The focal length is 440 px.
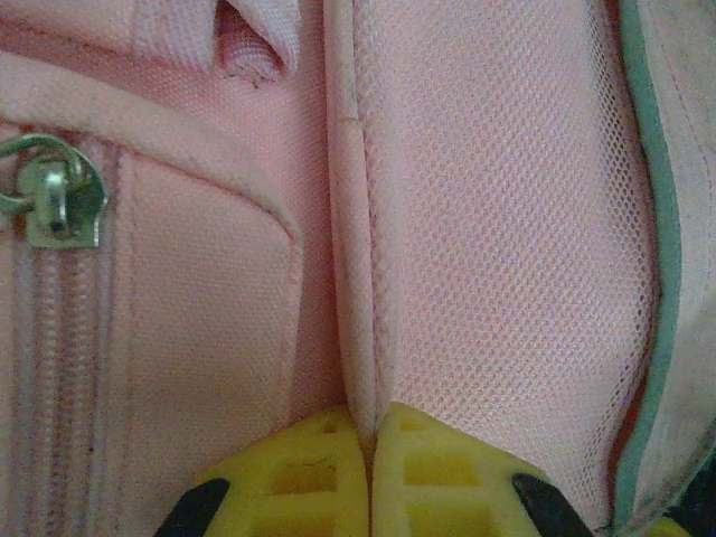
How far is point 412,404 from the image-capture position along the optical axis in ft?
0.300

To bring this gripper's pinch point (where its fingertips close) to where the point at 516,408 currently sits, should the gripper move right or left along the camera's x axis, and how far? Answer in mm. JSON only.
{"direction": "right", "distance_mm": 33}

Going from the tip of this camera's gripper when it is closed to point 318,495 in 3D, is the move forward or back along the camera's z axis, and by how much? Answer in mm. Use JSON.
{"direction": "back", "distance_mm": 33}

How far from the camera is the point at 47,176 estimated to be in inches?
2.58

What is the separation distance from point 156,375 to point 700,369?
13.4 cm

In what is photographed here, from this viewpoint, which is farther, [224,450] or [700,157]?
[700,157]

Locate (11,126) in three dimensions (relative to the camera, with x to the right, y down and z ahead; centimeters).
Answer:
(-5.4, -2.2, 6.6)

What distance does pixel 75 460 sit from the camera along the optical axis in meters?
0.072

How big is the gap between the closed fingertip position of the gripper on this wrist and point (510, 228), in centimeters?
5.4

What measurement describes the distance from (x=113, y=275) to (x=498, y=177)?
0.079 meters

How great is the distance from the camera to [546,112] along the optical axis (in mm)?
103

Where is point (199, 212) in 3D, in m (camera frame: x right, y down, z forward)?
(-0.028, -0.010, 0.075)

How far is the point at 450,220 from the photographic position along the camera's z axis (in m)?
0.094

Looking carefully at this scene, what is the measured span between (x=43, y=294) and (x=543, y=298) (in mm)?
97

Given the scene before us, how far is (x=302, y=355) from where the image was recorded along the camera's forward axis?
3.41 inches

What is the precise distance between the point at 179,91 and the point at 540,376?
3.78 inches

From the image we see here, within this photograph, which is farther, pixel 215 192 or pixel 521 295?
pixel 521 295

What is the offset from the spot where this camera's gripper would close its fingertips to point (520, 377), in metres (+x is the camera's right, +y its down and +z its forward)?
(0.034, -0.010, 0.004)

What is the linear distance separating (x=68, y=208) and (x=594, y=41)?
123 mm

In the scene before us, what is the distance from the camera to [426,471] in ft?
0.233

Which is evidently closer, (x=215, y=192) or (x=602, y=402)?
(x=215, y=192)

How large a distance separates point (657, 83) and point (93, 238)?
13.3cm

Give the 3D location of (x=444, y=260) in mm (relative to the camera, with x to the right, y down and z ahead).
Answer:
(18, -2, 94)

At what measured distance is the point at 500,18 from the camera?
0.099 metres

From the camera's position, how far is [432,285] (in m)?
0.093
